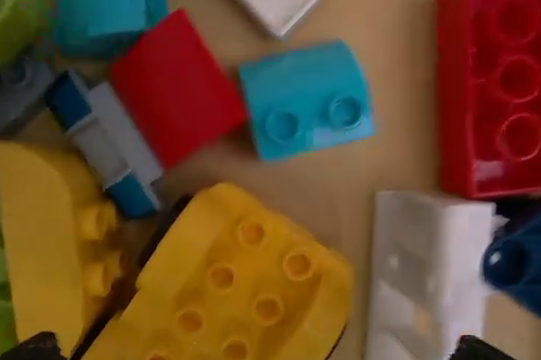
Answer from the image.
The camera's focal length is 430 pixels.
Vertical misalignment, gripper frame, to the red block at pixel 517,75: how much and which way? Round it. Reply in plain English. The red block at pixel 517,75 is 2 in up.
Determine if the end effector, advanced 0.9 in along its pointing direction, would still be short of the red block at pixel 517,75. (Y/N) Y
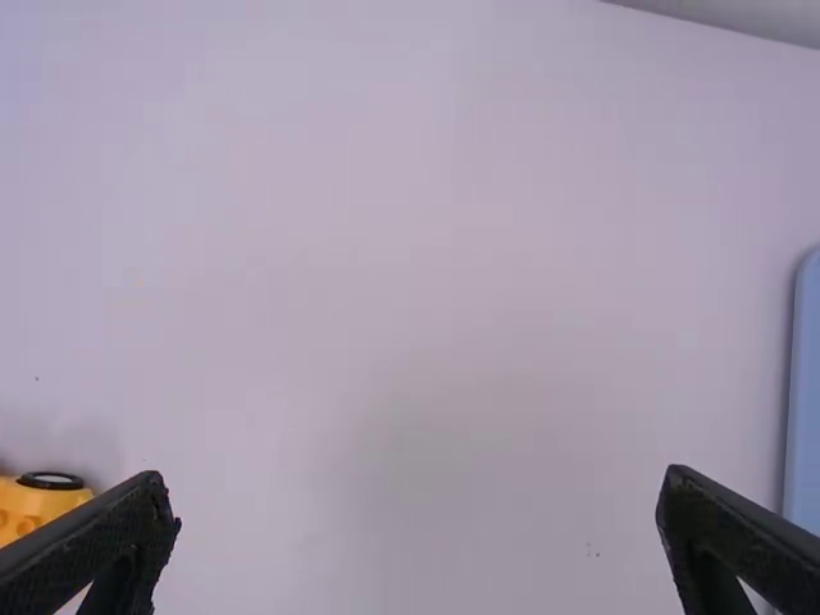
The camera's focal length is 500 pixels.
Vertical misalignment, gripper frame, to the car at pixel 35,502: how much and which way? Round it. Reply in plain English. The car at pixel 35,502 is 4 in down.
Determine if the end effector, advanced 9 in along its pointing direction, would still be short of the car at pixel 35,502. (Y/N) N
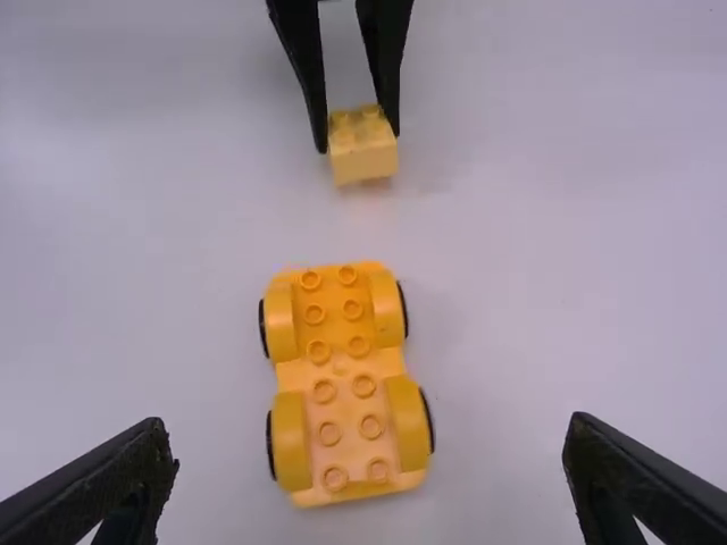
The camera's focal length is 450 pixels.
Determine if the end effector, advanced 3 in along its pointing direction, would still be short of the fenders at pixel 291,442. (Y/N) N
